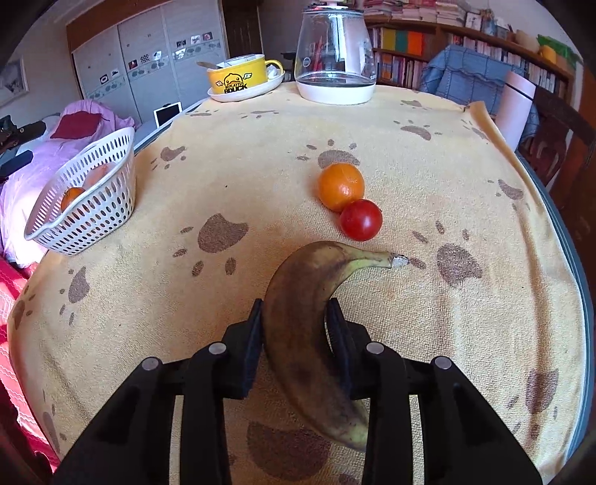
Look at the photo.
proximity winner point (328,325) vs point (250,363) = Point (250,363)
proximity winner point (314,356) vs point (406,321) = Point (314,356)
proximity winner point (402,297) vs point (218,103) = Point (402,297)
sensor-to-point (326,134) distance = 26.2 centimeters
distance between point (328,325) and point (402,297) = 6.1 centimeters
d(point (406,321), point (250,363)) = 9.5 centimeters
